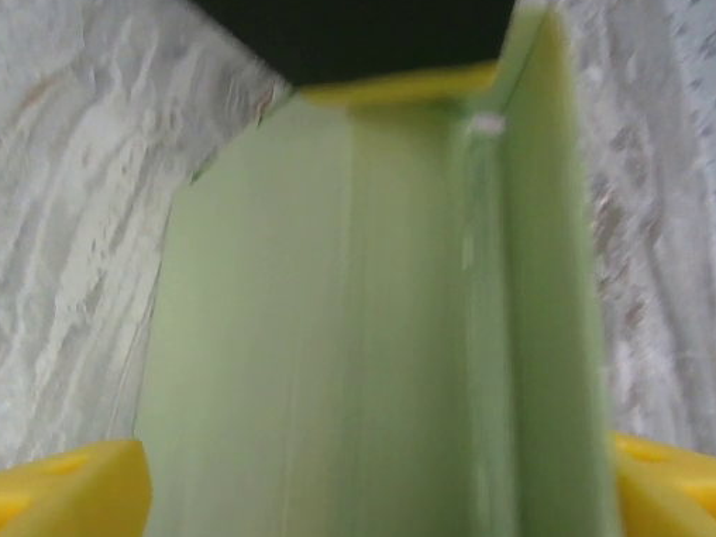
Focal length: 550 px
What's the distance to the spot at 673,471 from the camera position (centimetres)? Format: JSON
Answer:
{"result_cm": 7.4}
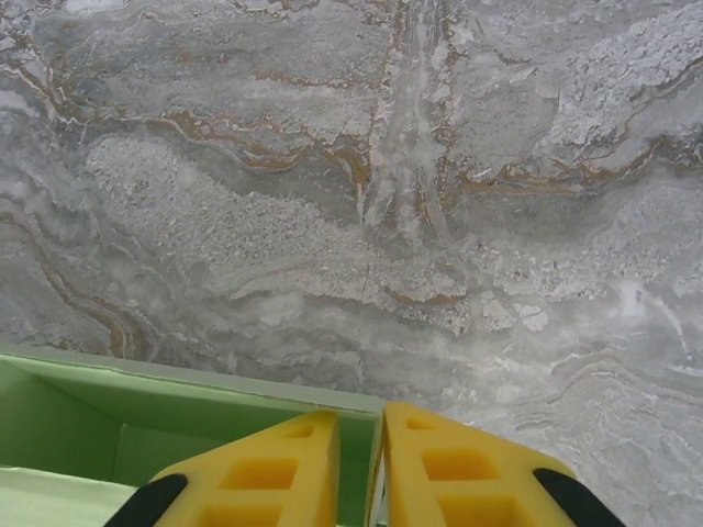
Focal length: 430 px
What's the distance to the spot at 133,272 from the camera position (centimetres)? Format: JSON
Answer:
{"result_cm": 23.5}
